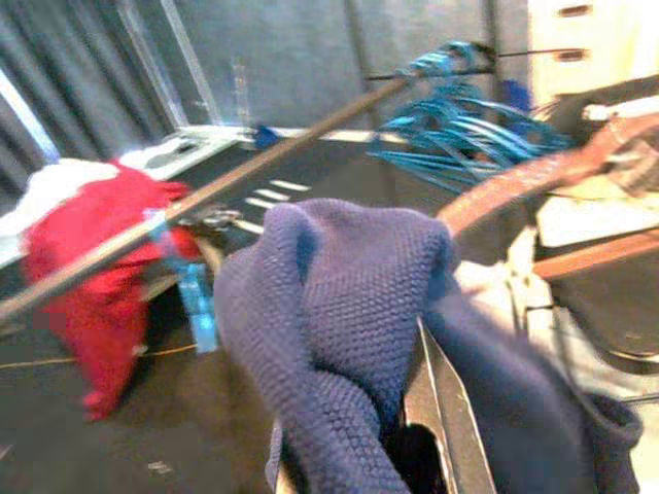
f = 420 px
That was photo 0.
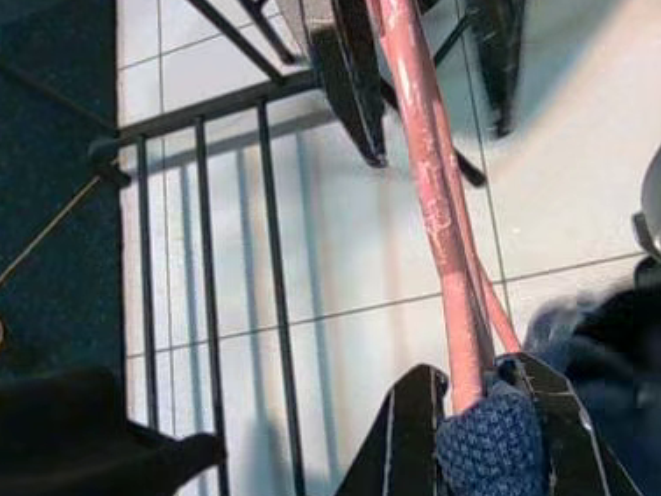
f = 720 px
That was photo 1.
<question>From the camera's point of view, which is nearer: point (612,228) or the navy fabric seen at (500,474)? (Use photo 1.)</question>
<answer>The navy fabric seen at (500,474) is nearer the lens.</answer>
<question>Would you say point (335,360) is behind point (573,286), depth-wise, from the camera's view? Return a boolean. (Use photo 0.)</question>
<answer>false</answer>
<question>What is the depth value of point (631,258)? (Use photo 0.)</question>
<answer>35.2 inches.</answer>
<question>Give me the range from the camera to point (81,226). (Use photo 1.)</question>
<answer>It's 48.3 inches away.</answer>
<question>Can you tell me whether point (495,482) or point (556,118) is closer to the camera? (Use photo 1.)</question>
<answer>Point (495,482) is closest.</answer>
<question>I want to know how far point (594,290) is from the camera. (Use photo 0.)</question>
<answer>35.4 inches, roughly.</answer>
